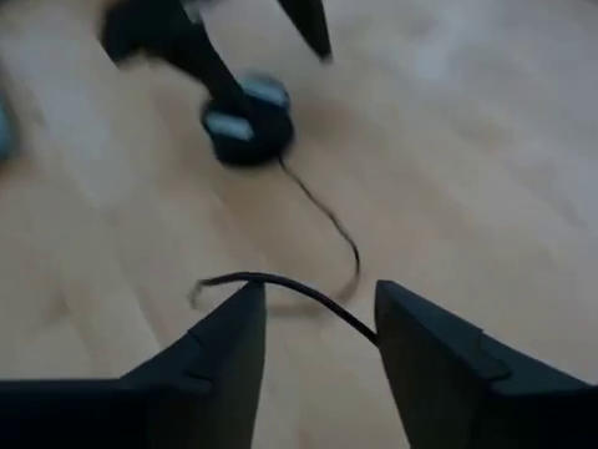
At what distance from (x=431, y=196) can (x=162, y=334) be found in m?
0.206

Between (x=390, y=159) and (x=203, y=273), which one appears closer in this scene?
(x=203, y=273)

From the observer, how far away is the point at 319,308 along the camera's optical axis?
25.9 centimetres

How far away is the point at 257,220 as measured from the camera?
295 mm

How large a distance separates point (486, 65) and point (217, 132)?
0.771ft

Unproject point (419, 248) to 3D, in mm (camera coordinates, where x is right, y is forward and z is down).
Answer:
(79, 272, 16)

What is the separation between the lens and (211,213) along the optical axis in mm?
302

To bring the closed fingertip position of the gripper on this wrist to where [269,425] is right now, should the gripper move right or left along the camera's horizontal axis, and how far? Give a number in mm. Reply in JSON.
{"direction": "left", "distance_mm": 23}

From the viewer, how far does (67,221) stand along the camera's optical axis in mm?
311

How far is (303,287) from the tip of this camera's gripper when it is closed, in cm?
15.5

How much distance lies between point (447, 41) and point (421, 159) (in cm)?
13.6

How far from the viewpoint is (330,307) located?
0.252 meters

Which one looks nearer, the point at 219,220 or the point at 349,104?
the point at 219,220

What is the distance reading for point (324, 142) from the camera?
0.325 meters

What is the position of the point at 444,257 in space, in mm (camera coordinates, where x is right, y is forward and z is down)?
(94, 268, 22)

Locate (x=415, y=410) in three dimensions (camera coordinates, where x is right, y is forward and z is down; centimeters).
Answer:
(2.3, 8.1, 3.7)

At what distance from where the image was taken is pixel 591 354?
0.231 meters

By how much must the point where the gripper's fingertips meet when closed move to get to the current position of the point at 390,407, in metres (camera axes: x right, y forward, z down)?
(0.044, 0.118, 0.083)

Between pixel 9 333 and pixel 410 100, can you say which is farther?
pixel 410 100

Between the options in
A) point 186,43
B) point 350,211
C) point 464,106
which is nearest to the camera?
point 186,43

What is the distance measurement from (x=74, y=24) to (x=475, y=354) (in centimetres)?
52.7

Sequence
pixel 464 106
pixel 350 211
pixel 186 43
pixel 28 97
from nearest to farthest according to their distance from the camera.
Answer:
pixel 186 43 → pixel 350 211 → pixel 464 106 → pixel 28 97

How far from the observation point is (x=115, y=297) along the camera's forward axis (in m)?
0.276

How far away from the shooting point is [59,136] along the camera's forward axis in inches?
14.05

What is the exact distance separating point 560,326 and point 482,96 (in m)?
0.186

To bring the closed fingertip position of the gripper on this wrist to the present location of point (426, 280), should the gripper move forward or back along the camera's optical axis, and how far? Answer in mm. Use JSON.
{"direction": "forward", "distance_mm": 152}

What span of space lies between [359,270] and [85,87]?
319 mm
